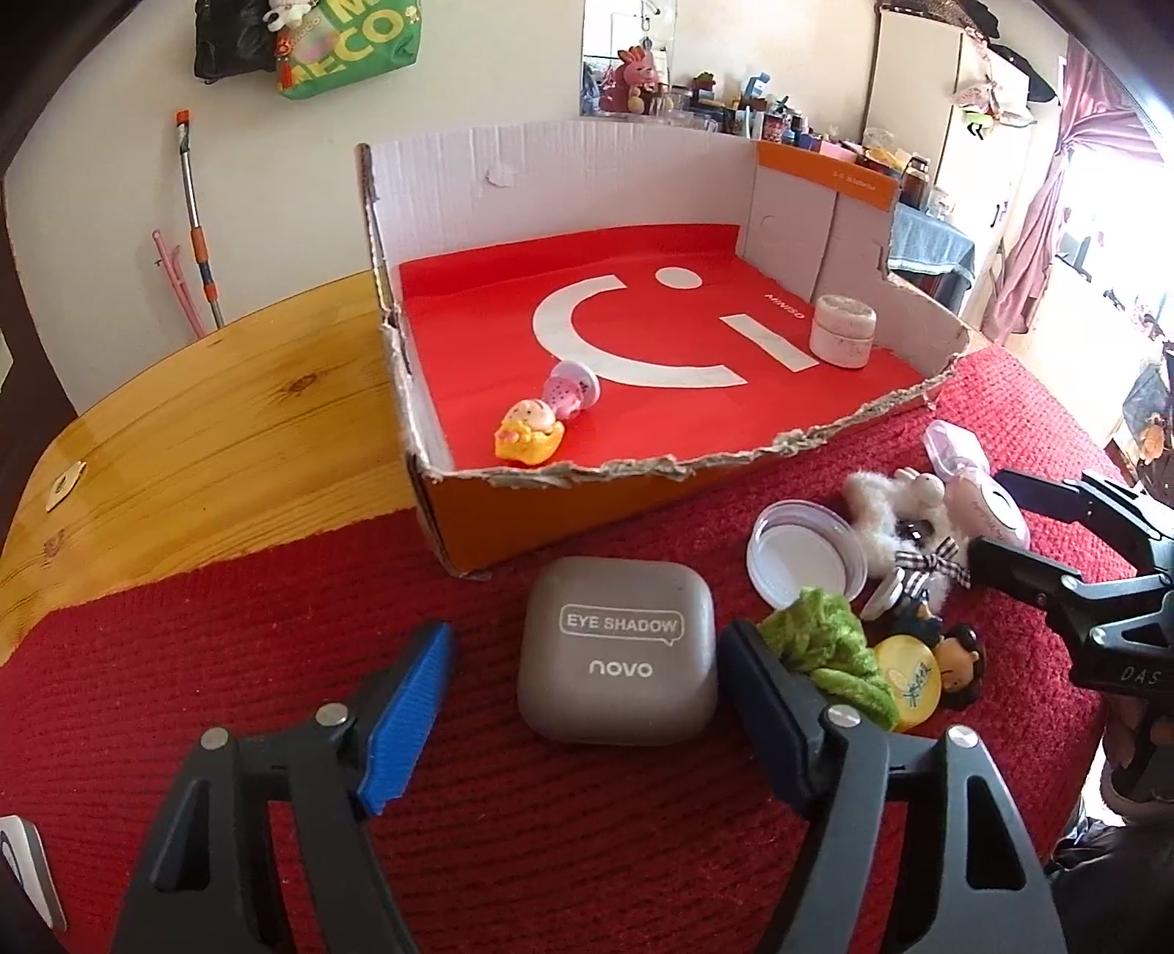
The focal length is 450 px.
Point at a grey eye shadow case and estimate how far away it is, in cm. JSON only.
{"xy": [617, 643], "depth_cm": 9.9}
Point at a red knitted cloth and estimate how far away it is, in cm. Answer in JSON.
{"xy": [515, 842], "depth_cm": 8.5}
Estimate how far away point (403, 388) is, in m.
0.110
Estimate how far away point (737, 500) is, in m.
0.152
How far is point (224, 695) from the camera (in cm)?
9.8
